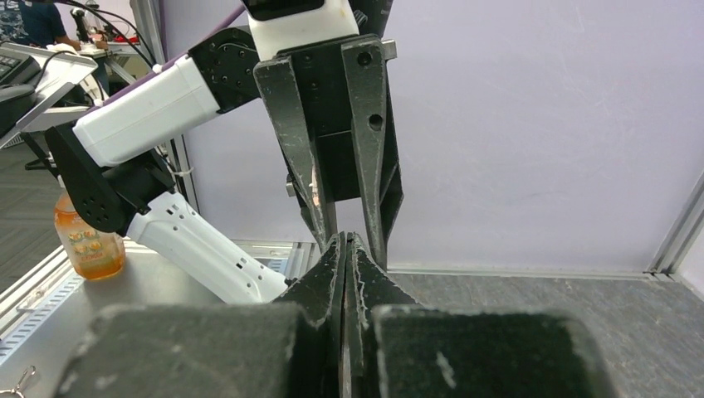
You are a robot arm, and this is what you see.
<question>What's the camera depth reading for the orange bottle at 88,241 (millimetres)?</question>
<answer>Approximately 634 mm.</answer>
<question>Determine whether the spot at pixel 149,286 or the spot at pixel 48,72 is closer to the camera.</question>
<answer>The spot at pixel 48,72.</answer>
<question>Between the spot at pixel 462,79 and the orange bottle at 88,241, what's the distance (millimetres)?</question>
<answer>Approximately 715 mm.</answer>
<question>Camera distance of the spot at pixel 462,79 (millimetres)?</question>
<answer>Approximately 609 mm.</answer>
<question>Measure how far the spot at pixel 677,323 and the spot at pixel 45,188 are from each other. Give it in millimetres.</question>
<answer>Approximately 3449 mm.</answer>
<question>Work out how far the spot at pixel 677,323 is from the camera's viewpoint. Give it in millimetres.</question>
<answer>Approximately 615 mm.</answer>
